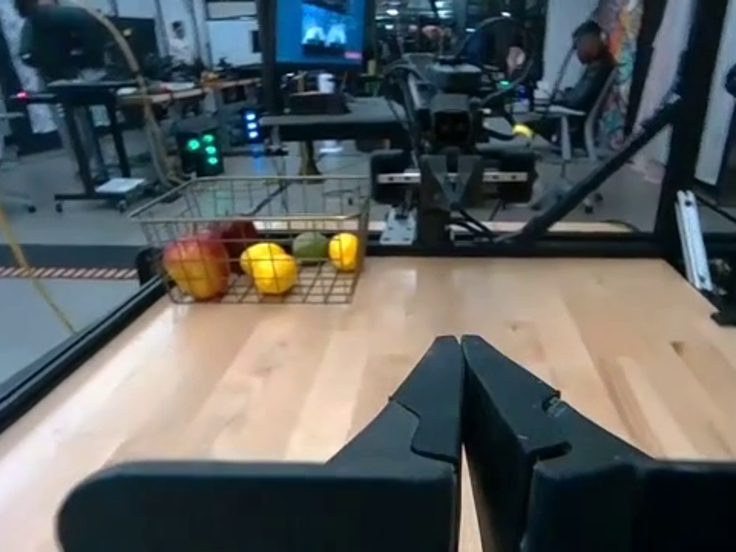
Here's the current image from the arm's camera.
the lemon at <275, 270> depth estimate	0.65m
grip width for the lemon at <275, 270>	0.06m
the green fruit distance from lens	0.75m
